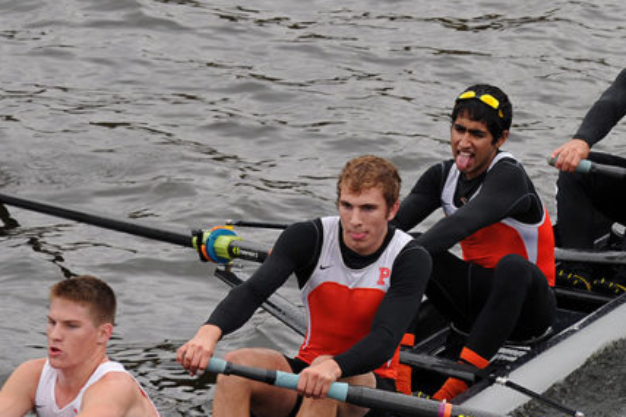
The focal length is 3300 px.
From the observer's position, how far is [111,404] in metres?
13.3

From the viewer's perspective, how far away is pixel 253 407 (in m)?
16.2

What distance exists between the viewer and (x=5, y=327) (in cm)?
2017

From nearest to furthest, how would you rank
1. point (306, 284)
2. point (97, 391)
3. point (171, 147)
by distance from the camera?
point (97, 391) → point (306, 284) → point (171, 147)

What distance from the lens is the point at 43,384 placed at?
13.6 m

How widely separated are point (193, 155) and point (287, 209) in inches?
63.7

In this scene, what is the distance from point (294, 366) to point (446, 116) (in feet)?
34.0

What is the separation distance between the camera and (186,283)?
21796 millimetres

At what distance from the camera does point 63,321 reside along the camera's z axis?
42.7 feet

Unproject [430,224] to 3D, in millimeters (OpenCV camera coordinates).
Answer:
(840, 115, 23564)

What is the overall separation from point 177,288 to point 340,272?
5.74 m

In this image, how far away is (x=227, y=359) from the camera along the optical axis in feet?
51.3

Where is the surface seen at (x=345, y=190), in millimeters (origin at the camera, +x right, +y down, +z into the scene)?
(152, -81, 15267)

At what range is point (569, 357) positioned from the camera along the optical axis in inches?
757

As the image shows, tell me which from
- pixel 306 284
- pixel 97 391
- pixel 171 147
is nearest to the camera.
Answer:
pixel 97 391

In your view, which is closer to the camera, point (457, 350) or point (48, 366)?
point (48, 366)

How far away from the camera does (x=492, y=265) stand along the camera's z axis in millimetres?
18723

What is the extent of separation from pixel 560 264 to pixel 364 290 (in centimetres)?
529

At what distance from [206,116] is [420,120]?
174 centimetres

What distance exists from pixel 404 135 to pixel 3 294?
5.77 m

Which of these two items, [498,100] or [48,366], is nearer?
[48,366]

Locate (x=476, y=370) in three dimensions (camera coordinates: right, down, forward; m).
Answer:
(0.88, 0.88, 17.84)
